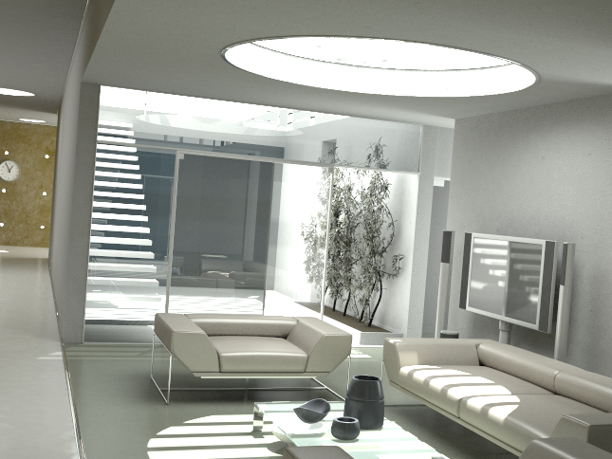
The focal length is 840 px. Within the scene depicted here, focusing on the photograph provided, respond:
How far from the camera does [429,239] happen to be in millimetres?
10356

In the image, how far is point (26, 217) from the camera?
2318 cm

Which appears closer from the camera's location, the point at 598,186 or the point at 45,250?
the point at 598,186

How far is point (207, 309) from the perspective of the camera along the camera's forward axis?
9.34 meters

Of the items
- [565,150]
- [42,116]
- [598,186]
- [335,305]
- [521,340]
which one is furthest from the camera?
[42,116]

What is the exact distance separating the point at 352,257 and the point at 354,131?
2470 mm

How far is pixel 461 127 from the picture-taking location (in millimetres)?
9096

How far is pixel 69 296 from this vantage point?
8953 mm

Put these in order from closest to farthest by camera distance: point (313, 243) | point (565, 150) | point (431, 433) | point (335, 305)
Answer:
point (431, 433) < point (565, 150) < point (313, 243) < point (335, 305)

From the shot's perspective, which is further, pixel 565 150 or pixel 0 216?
pixel 0 216

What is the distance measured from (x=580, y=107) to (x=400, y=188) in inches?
148

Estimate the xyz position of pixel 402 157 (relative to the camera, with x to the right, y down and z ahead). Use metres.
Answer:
(1.16, -0.85, 9.99)

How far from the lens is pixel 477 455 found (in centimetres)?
560

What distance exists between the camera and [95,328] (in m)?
9.04

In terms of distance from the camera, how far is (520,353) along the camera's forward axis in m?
6.41

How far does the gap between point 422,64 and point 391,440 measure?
381cm

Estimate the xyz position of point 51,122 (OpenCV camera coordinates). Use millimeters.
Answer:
(-6546, -2758, 22433)

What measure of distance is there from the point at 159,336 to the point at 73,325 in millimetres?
2241

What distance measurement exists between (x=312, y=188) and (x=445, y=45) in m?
4.38

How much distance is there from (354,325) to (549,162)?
4.22 meters

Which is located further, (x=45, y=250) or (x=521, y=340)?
(x=45, y=250)

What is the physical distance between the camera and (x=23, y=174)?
75.8ft

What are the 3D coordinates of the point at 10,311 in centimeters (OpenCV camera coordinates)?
(-371, 104, 1096)
